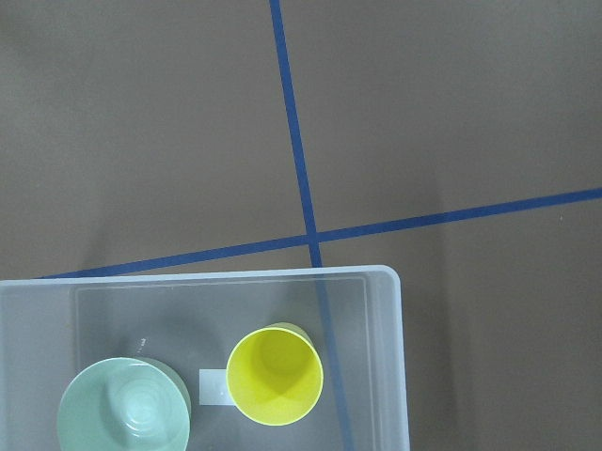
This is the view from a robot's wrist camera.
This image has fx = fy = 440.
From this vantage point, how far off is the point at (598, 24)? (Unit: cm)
About 42.3 cm
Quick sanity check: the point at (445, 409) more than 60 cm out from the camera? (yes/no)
No
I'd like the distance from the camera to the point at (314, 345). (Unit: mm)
About 426 mm
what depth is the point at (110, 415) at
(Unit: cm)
About 43.2 cm
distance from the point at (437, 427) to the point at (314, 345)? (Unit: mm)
About 140 mm
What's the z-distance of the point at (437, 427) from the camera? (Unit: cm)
About 41.7 cm
